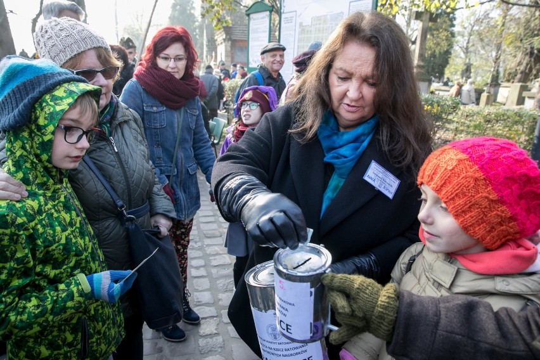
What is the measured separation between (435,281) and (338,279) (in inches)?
19.7

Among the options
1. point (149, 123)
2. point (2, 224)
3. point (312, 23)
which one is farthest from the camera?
point (312, 23)

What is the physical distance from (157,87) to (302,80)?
54.0 inches

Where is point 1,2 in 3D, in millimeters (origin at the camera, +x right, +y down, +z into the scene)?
(-3119, -2059, 4152)

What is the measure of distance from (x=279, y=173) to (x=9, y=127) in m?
1.09

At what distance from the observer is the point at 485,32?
20.3m

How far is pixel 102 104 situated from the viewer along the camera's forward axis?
6.44 feet

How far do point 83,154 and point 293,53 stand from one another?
460cm

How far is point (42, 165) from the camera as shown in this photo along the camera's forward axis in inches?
56.4

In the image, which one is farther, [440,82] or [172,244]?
[440,82]

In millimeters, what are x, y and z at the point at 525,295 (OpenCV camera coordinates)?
(766, 347, 1072)

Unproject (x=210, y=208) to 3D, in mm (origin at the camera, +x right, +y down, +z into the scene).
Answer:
(-963, 468, 5805)

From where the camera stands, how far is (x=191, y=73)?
3.07 m

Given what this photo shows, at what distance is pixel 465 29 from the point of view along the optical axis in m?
34.0

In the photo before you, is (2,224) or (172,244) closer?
(2,224)

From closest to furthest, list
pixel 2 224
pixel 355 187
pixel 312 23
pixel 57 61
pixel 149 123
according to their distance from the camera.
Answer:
pixel 2 224, pixel 355 187, pixel 57 61, pixel 149 123, pixel 312 23

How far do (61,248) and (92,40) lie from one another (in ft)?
3.88

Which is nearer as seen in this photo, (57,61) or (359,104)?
(359,104)

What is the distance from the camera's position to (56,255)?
1.41m

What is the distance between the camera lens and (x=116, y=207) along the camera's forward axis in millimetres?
1812

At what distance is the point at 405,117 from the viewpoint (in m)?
1.64

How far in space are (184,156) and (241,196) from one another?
171 cm

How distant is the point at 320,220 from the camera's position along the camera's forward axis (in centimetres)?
157
